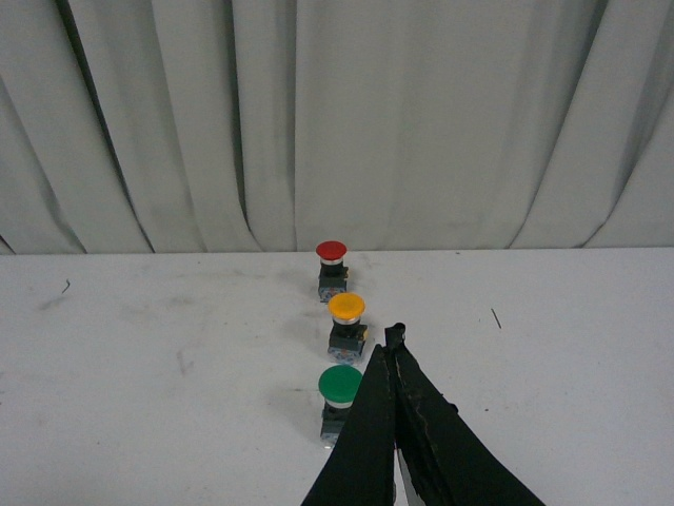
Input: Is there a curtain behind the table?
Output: Yes, there is.
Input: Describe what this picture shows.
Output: Three push buttons with red, yellow and green caps stand in a rough line on a white surface, with a pale grey curtain behind them and the dark gripper fingers in front.
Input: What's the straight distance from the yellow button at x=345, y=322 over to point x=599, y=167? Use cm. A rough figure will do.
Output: 41
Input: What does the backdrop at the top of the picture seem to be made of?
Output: It seems to be made of fabric.
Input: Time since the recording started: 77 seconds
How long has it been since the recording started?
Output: 77 seconds
